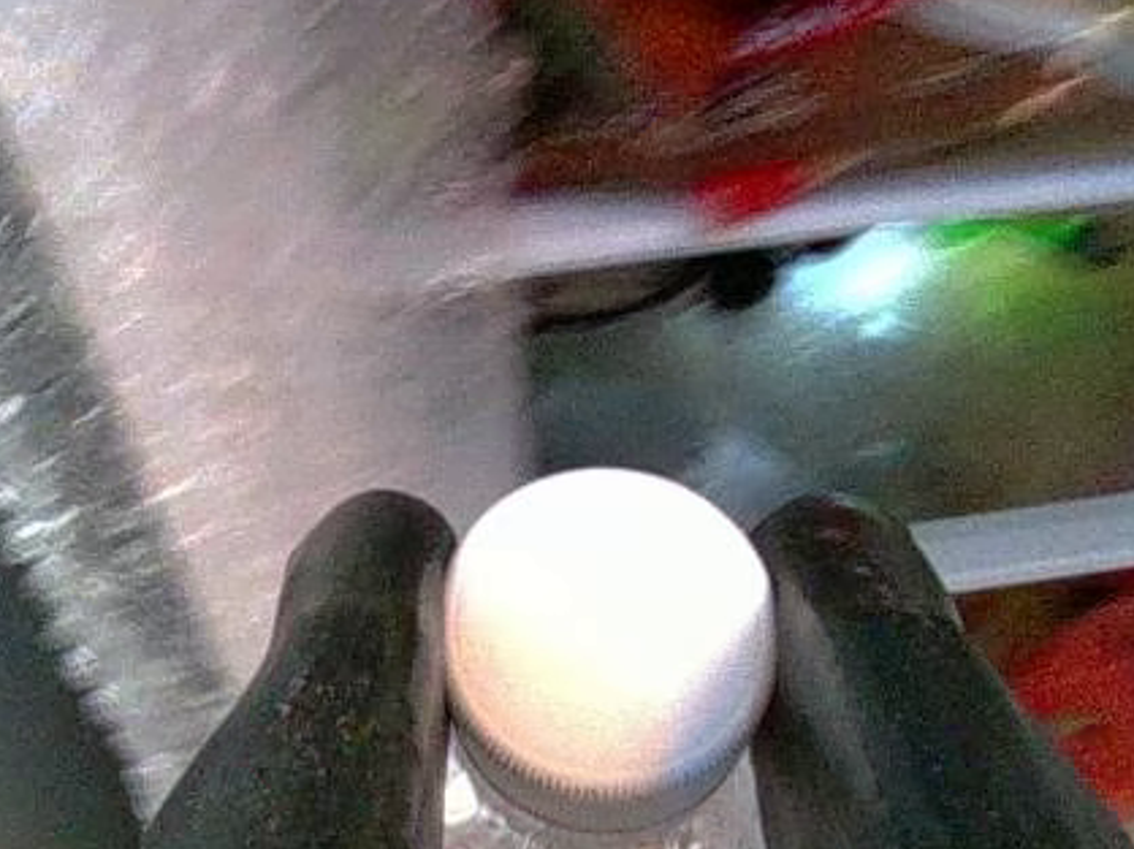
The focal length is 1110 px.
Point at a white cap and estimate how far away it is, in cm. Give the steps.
Position in the image: (609, 622)
Edges: (609, 470), (609, 828)
Size in the image = 828 - 470 = 358 px
Physical size ≈ 2.8 cm
Depth = focal length · physical size / size in the image = 1110 · 2.8 / 358 = 8.7 cm
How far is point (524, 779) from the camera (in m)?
0.083
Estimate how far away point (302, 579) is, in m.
0.087
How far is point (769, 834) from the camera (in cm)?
8.9
